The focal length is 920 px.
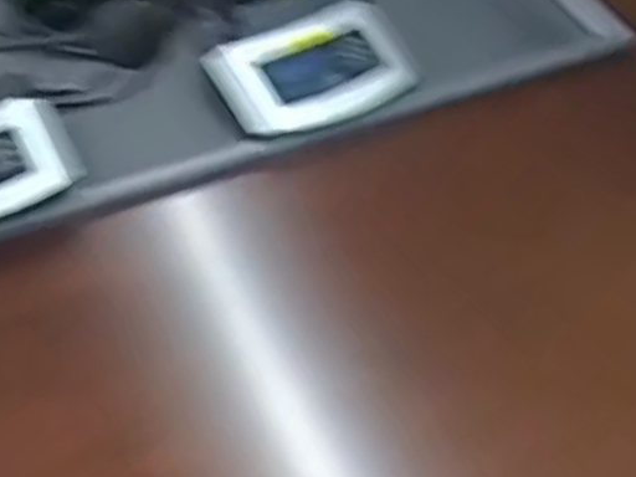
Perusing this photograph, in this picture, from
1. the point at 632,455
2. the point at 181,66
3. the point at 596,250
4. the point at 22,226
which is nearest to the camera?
the point at 22,226

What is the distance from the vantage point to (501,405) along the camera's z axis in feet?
4.150

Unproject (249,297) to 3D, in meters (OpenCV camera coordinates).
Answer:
(-0.199, 0.170, 2.630)

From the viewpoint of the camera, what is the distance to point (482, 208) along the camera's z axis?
3.727 feet

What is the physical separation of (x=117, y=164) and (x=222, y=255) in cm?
160.7

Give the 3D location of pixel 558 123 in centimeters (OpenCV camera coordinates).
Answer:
(25.3, -12.1, 100.7)

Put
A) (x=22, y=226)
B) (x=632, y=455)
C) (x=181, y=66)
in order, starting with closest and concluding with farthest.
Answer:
(x=22, y=226) → (x=181, y=66) → (x=632, y=455)

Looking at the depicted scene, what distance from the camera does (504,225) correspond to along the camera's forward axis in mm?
1125

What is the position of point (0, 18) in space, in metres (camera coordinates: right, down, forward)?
(-0.330, -0.229, 0.946)

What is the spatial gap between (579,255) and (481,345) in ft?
0.732

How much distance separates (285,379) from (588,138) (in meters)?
1.824

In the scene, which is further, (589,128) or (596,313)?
(596,313)

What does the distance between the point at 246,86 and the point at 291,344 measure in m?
1.842

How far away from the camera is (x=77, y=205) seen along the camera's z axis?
0.845m

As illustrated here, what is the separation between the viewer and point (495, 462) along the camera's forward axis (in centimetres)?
130.9

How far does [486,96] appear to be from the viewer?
104.8cm

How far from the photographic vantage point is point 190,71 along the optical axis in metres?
0.952

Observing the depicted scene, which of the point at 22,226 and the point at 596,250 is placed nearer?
the point at 22,226

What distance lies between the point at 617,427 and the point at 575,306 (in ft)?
0.583

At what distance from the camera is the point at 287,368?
8.836 ft

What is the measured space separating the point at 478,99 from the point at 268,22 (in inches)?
10.03

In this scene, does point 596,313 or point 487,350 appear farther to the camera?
point 487,350

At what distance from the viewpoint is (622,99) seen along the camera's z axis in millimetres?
986
